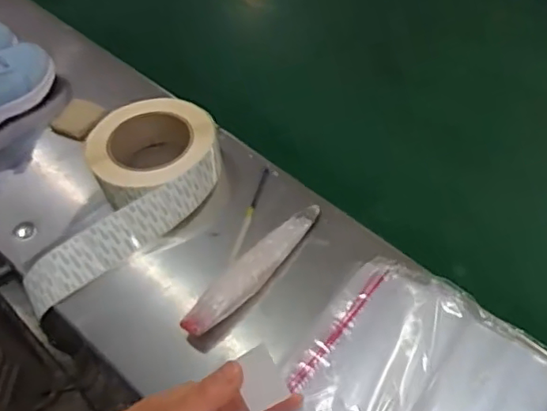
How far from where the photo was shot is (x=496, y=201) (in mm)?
605

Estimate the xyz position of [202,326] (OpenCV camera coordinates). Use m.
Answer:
(-0.055, 0.099, 0.478)

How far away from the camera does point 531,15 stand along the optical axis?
2.505ft

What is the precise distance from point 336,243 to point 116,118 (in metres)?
0.252

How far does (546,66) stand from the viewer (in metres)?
0.690

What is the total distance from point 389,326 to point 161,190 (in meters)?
0.240

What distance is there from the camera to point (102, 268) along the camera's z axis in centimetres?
54.0

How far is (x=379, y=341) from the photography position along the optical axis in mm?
442

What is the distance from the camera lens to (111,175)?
568 mm

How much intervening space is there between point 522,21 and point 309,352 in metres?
0.566

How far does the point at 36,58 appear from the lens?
69.9 cm

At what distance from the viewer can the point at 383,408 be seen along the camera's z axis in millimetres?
409

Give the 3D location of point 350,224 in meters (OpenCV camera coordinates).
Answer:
(0.076, 0.019, 0.548)

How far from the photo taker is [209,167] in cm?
57.4

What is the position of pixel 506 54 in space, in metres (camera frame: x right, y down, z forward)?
(0.295, -0.190, 0.711)
